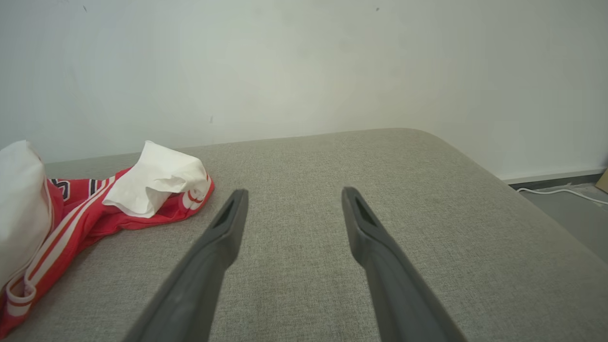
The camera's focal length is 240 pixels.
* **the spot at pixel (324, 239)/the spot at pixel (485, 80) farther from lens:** The spot at pixel (485, 80)
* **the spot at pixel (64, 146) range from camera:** 0.54 meters
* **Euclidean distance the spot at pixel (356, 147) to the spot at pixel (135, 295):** 0.32 meters
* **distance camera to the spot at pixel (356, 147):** 0.37 meters
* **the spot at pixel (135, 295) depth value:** 0.18 meters
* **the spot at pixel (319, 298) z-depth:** 0.18 meters
